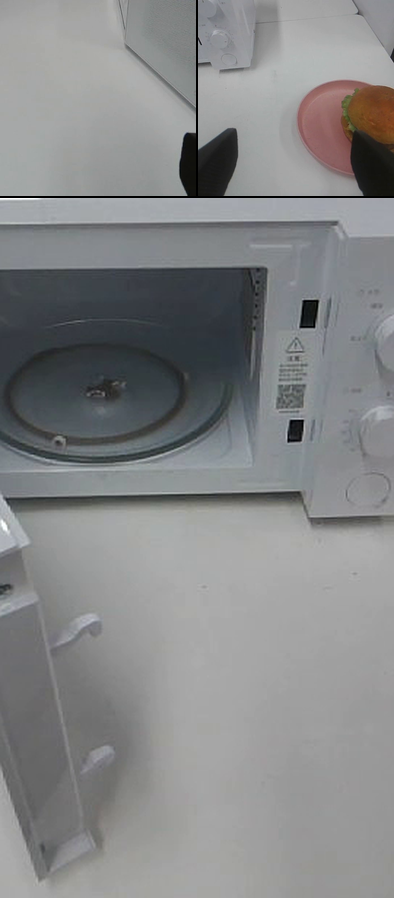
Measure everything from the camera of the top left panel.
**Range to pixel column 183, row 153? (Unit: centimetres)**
12.3 centimetres

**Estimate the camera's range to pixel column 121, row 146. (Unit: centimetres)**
38.9 centimetres

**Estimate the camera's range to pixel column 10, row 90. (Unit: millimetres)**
456 millimetres

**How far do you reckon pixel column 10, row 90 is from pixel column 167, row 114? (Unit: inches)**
9.8 inches

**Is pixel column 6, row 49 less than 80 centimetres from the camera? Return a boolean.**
true

